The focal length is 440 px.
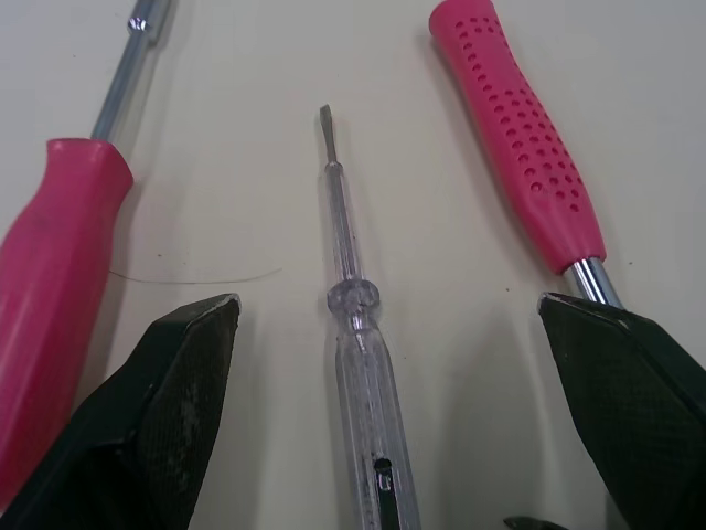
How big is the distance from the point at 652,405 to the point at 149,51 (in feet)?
0.587

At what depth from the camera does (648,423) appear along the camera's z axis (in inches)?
2.56

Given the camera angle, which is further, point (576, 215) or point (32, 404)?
point (576, 215)

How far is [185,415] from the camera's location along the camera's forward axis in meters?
0.069

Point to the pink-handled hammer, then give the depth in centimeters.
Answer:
(519,144), 12.4 centimeters

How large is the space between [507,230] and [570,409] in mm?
56

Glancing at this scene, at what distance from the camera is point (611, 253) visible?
0.412 feet

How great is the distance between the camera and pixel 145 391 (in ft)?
0.196

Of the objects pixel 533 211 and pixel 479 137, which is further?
pixel 479 137

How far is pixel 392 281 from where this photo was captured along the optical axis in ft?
0.390

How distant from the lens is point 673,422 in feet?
0.199

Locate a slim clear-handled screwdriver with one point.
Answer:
(355,331)

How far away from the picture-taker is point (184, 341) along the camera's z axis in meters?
0.070

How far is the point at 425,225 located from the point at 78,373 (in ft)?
0.310

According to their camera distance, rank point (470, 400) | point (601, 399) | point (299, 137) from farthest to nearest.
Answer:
point (299, 137) > point (470, 400) > point (601, 399)

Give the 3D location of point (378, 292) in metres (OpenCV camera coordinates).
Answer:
(0.006, 0.007, 0.110)

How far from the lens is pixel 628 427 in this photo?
6.9 centimetres

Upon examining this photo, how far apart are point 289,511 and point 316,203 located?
8.0cm

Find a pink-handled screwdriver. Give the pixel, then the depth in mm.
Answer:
(54, 242), 101 mm

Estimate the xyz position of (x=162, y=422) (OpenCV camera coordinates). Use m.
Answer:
(-0.027, 0.022, 0.061)
